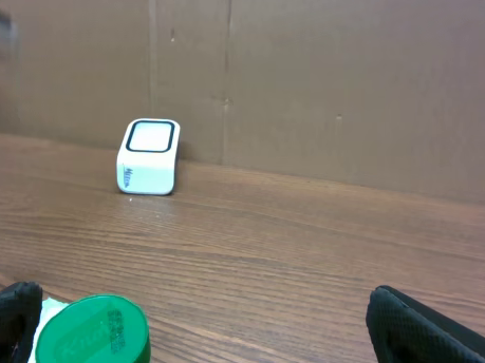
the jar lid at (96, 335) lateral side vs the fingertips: left
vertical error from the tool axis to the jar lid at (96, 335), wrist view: down 10.3 centimeters
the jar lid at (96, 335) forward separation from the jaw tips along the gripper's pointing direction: 7.6 centimeters
